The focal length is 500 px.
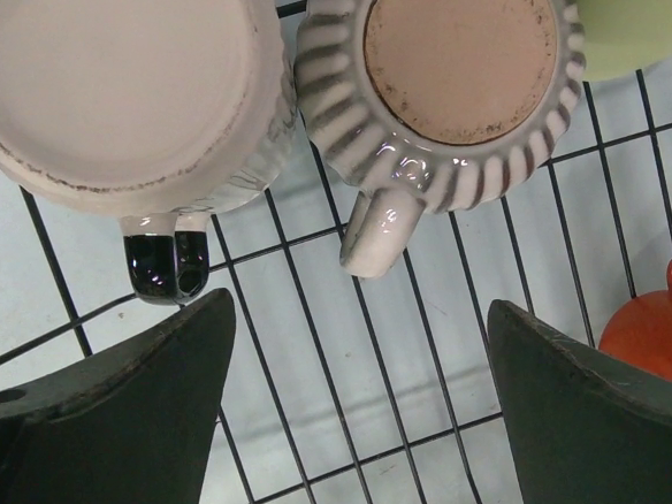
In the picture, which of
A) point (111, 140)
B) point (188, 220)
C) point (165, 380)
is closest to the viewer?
point (165, 380)

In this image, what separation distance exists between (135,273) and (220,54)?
0.073m

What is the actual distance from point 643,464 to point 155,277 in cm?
13.8

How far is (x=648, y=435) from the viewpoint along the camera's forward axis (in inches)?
2.48

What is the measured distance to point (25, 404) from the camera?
0.244ft

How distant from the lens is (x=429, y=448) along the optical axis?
0.871 feet

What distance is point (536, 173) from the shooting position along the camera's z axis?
0.830ft

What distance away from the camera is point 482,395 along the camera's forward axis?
0.264 m

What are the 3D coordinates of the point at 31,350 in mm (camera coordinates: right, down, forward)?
(-150, 49, 252)

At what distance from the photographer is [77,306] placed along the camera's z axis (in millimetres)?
251

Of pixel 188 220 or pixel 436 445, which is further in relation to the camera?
pixel 436 445

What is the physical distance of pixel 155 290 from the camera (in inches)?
6.37

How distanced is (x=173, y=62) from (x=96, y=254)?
0.154 m

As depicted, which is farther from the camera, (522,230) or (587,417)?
(522,230)

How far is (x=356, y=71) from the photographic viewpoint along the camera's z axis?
0.147 meters

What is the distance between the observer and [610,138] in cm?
25.2

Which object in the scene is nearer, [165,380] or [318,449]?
[165,380]

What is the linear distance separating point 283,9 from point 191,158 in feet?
0.455

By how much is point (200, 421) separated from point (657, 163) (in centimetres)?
23.4

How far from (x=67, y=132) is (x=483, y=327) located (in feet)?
0.706

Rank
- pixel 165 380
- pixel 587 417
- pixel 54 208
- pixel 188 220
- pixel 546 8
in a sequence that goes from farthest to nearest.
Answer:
pixel 54 208, pixel 188 220, pixel 546 8, pixel 165 380, pixel 587 417

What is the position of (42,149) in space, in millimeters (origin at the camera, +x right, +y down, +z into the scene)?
(-71, -25, 124)

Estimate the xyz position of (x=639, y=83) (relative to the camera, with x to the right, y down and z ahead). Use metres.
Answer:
(0.145, -0.080, 0.226)
